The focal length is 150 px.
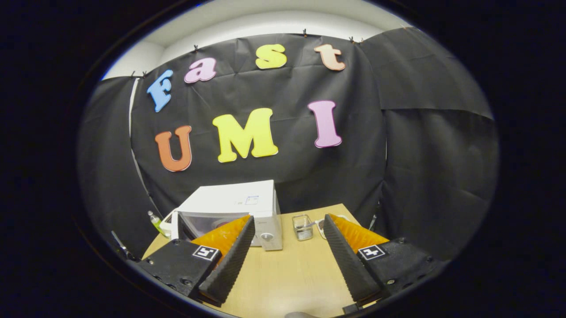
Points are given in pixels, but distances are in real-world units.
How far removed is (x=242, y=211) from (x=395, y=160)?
961mm

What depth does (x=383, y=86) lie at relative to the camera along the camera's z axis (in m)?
0.623

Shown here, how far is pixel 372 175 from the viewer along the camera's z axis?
871 millimetres

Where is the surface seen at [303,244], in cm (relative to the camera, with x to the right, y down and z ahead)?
(8.5, 40.3, 51.1)

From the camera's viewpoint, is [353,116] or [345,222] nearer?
[345,222]

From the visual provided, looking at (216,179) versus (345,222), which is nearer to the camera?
(345,222)

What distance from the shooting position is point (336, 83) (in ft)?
2.320

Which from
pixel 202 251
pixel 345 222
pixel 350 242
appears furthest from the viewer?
pixel 345 222

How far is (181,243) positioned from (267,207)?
17.16 inches

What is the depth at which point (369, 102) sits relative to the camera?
2.386 feet

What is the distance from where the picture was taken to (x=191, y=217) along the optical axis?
456 millimetres

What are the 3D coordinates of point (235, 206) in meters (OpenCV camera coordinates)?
(-0.187, 0.193, 0.501)

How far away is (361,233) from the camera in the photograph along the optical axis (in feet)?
0.296

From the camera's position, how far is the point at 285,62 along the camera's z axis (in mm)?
664

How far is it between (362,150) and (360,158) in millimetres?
60

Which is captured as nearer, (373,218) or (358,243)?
(358,243)

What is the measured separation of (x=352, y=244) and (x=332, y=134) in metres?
0.803

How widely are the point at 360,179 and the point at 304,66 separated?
0.940 m

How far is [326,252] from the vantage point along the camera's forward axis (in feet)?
1.443

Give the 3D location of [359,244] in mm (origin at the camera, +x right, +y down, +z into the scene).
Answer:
(56, 68, 77)

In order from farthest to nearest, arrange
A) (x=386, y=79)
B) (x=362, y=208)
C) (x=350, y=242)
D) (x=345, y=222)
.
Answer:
(x=362, y=208) > (x=386, y=79) > (x=345, y=222) > (x=350, y=242)

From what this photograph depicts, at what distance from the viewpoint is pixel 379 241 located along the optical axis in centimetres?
7.2

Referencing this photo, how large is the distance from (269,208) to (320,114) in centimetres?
64.1
